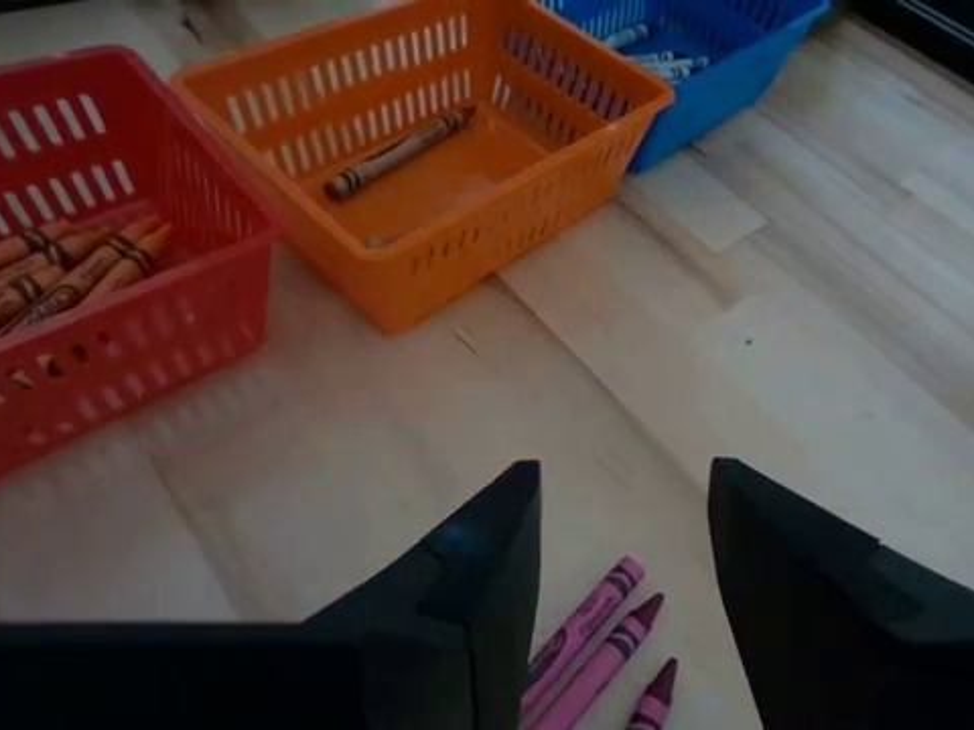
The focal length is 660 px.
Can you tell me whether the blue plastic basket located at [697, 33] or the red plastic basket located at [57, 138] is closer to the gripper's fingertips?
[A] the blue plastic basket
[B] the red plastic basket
[B] the red plastic basket
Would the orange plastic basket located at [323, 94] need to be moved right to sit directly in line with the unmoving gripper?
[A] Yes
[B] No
[A] Yes
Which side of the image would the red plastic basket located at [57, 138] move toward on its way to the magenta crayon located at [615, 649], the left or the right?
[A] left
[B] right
[B] right
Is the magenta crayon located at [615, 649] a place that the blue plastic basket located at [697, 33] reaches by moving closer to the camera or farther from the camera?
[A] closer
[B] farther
[A] closer
